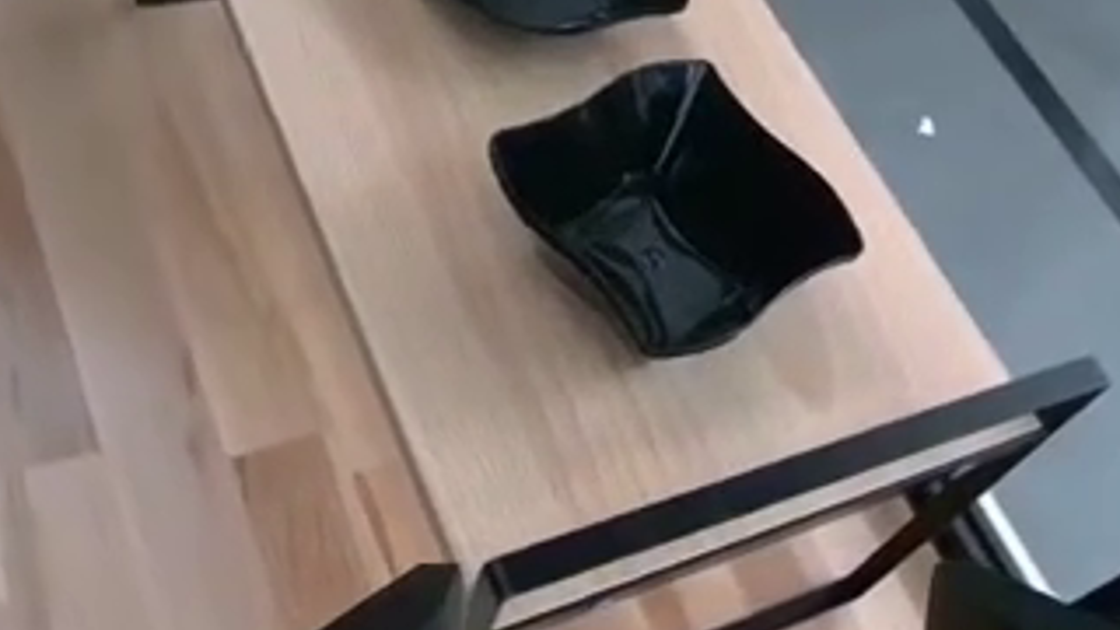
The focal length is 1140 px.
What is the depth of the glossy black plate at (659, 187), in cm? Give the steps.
True span ≈ 8.5 cm
Opposite edges: (588, 102), (768, 307)
Apparent span = √((768 - 588)² + (307 - 102)²) = 273 px
Distance = focal length × true span / apparent span = 1140 × 8.5 / 273 = 35.5 cm
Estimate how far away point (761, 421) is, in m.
0.344
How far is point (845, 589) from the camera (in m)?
0.489
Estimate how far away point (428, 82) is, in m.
0.381
